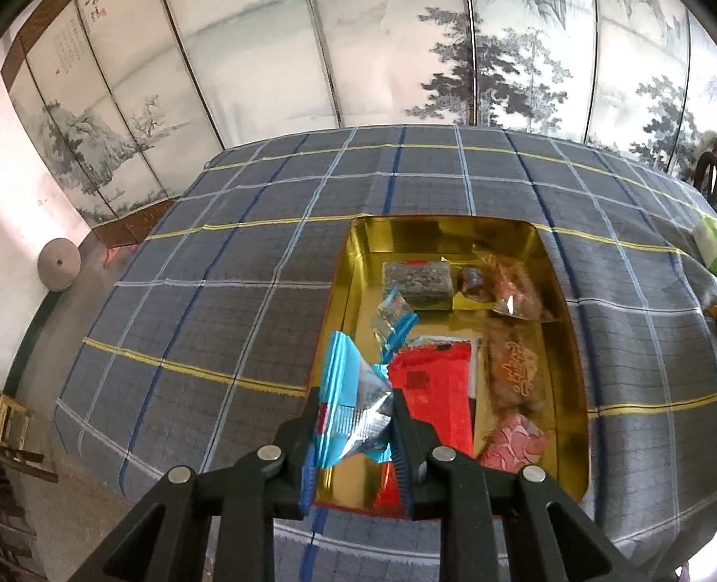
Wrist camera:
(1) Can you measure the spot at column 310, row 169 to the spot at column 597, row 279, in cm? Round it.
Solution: 44 cm
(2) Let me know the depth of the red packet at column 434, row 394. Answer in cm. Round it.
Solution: 18 cm
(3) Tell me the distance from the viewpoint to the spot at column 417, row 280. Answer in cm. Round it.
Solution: 24 cm
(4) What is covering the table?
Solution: A plaid tablecloth
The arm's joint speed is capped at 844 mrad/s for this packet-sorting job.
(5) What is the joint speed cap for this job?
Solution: 844 mrad/s
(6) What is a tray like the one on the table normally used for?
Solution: It is used for holding or carrying small items such as snacks.
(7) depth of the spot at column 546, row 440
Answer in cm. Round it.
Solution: 14 cm
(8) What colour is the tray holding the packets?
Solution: The tray is gold.
